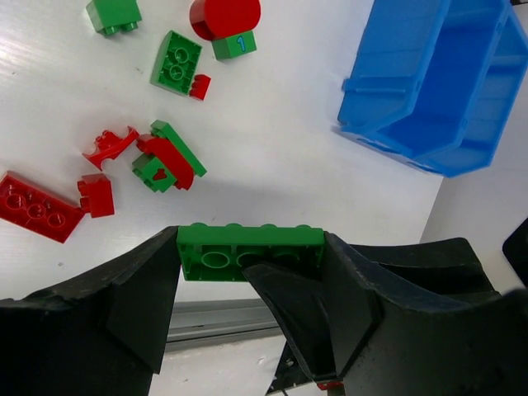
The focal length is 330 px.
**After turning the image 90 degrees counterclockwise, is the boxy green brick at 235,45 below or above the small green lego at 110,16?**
above

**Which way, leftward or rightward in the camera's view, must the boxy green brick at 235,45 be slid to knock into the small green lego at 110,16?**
leftward

